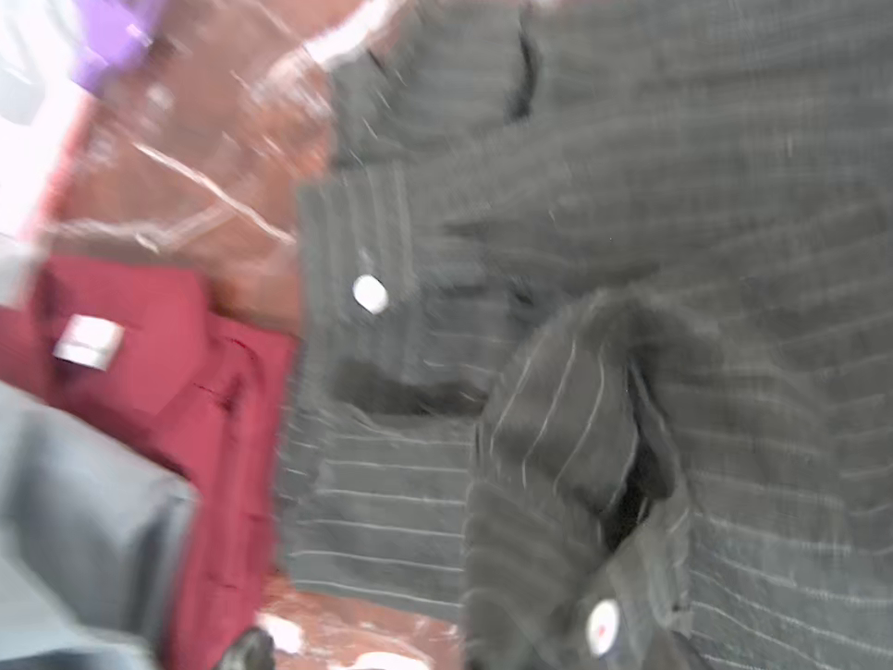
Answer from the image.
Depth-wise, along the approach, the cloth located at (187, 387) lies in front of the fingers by 0.190 meters.
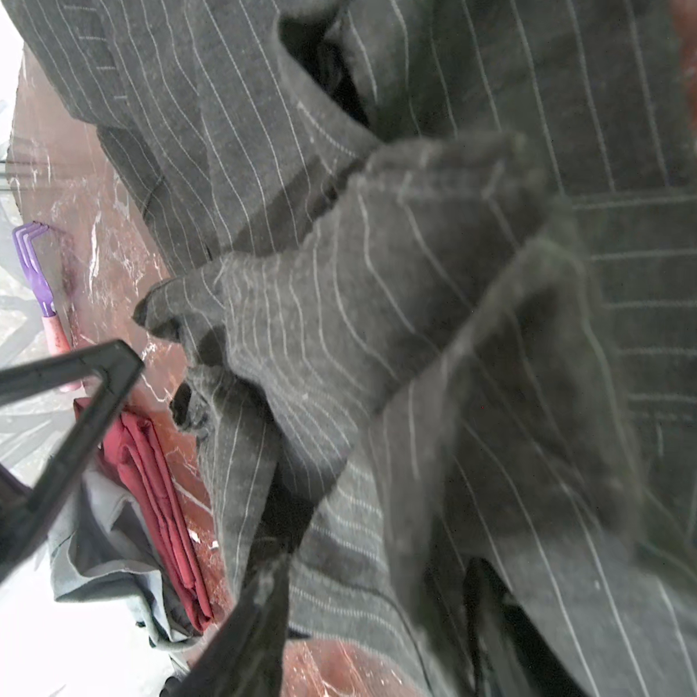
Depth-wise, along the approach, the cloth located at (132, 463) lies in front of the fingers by 0.252 meters.
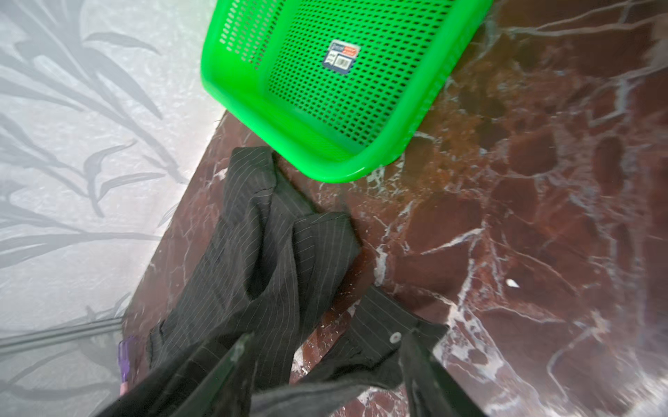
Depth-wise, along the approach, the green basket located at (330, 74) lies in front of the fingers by 0.310 meters.
